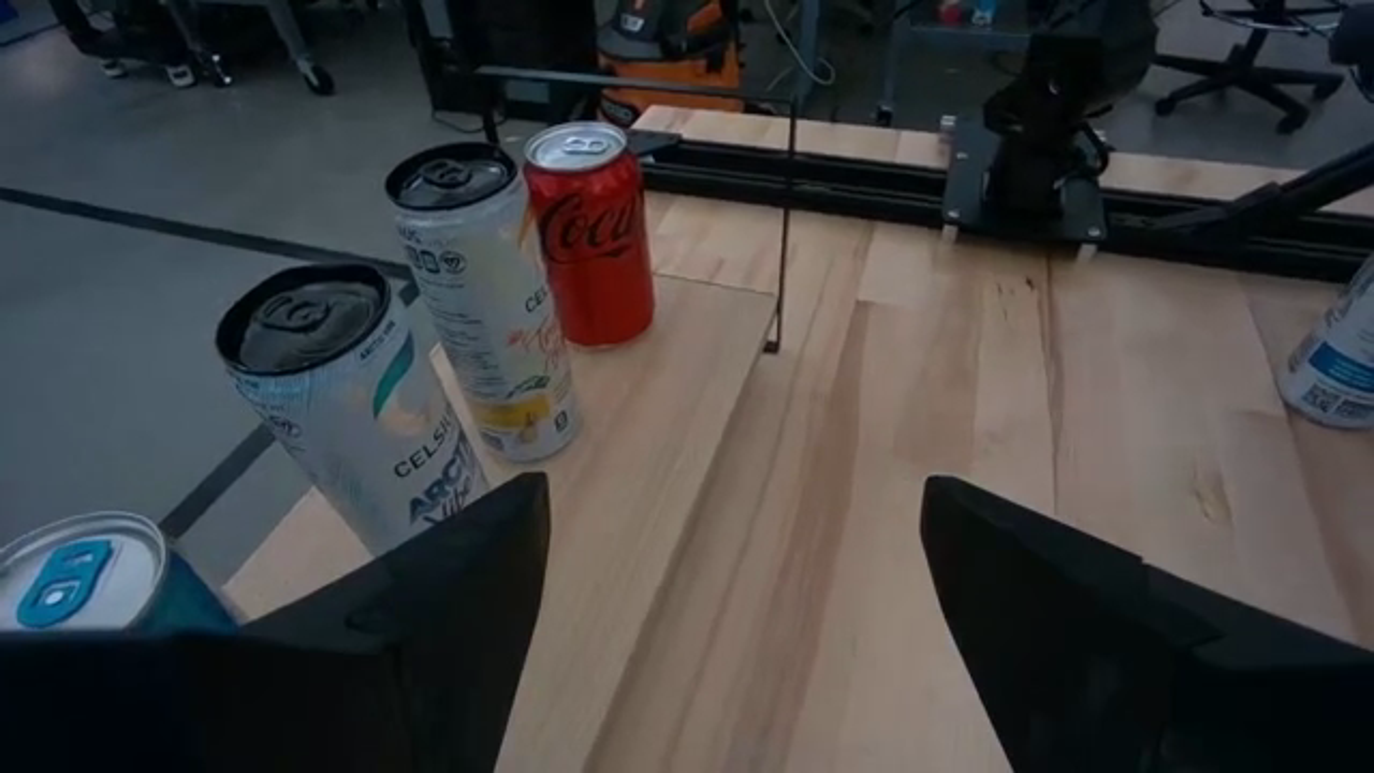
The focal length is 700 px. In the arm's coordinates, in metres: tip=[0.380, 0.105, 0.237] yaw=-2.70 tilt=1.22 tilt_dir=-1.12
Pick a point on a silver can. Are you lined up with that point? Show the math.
Silver can: at (97, 576)
Where the gripper would land if it went straight down: below the image
Gap right in the image ≈ -0.169 m
Gap up in the image ≈ 0.037 m
Image right, in the arm's axes = (cos(yaw), sin(yaw)) = (cos(-2.70), sin(-2.70)) = (-0.904, -0.427)
Image up, in the arm's axes = (-sin(yaw), cos(yaw)) = (0.427, -0.904)
Move = gap right × image right + gap up × image up = -0.169 × (-0.904, -0.427) + 0.037 × (0.427, -0.904) = (0.169, 0.039) m
New position = tip + move = (0.380, 0.105) + (0.169, 0.039) = (0.549, 0.144) m
Distance to move = √(0.169² + 0.039²) = 0.173 m
Lined up (within 0.02 m)? 0.173 ≥ 0.02, so no
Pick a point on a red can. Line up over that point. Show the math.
Red can: at (585, 179)
Where the gripper would land if it went straight down: below the image
Gap right in the image ≈ -0.067 m
Gap up in the image ≈ 0.270 m
Image right, in the arm's axes = (cos(yaw), sin(yaw)) = (cos(-2.70), sin(-2.70)) = (-0.904, -0.427)
Image up, in the arm's axes = (-sin(yaw), cos(yaw)) = (0.427, -0.904)
Move = gap right × image right + gap up × image up = -0.067 × (-0.904, -0.427) + 0.270 × (0.427, -0.904) = (0.176, -0.215) m
New position = tip + move = (0.380, 0.105) + (0.176, -0.215) = (0.556, -0.110) m
Distance to move = √(0.176² + (-0.215)²) = 0.278 m
Lined up to begin with (within 0.02 m)? 0.278 ≥ 0.02, so no
